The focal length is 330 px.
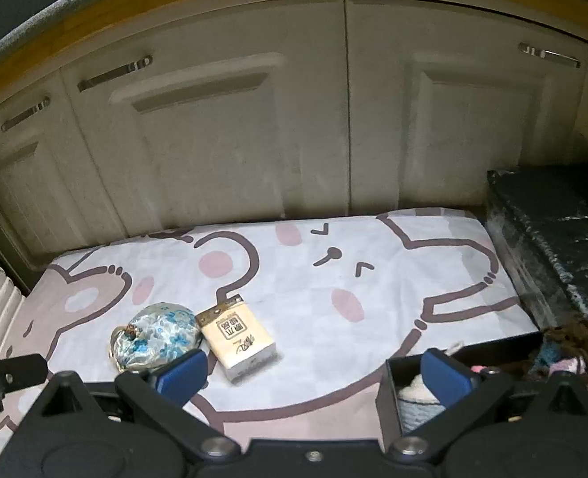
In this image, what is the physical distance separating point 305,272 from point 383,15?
1.009ft

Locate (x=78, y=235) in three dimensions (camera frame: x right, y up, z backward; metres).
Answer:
(-0.377, 0.013, -0.484)

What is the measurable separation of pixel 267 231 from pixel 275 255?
0.162 ft

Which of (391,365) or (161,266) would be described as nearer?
(391,365)

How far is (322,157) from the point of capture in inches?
16.08

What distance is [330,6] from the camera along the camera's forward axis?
281mm

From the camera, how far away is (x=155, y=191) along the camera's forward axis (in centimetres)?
43.7

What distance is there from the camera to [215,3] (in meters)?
0.269

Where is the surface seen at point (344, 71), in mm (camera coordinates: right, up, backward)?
(53, 189, -333)

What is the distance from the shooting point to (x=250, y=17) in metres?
0.290

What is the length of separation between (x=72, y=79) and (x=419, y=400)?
1.644 feet

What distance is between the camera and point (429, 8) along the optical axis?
0.892ft

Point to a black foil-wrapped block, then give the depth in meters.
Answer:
(575, 264), 0.240 meters

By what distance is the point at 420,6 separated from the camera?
0.272 m

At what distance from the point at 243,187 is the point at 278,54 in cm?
18.3

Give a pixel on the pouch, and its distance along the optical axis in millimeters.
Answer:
(157, 336), 294 millimeters

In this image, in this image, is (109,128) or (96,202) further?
(96,202)

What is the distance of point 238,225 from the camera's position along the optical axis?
460mm
